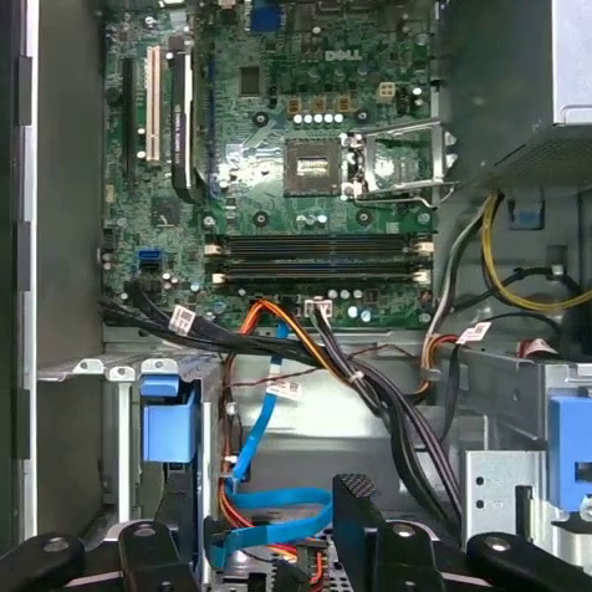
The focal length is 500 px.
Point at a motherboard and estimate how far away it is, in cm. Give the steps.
Position in the image: (270, 168)
Endpoints: (104, 162), (435, 165)
Size in pixels = √((435 − 104)² + (165 − 162)²) = 331 px
Real size ≈ 24.6 cm
Depth = focal length × real size / size in pixels = 500 × 24.6 / 331 = 37.2 cm
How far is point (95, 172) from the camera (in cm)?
36.3
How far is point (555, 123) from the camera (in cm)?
21.7
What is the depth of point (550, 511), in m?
0.211
